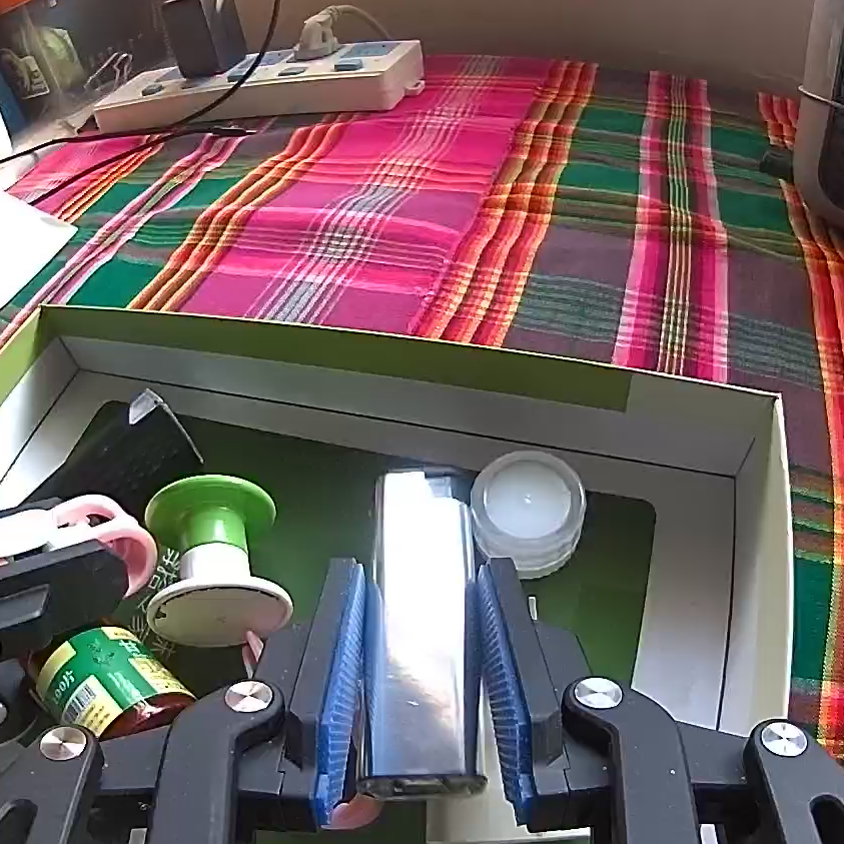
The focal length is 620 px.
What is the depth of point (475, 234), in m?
0.246
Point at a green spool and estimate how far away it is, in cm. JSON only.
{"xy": [209, 553], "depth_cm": 13.3}
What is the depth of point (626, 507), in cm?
15.6
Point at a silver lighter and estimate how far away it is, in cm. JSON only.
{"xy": [419, 633], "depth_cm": 11.2}
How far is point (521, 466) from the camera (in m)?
0.147
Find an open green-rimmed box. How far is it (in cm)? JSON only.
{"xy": [755, 513], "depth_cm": 13.2}
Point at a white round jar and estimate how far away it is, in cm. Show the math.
Position in the image: (530, 508)
Endpoints: (478, 473), (576, 544)
Apparent span = sqrt((576 - 478)^2 + (544 - 473)^2) = 121 px
Physical span: about 2.9 cm
Distance from the camera = focal length * physical span / apparent span = 620 * 2.9 / 121 = 14.9 cm
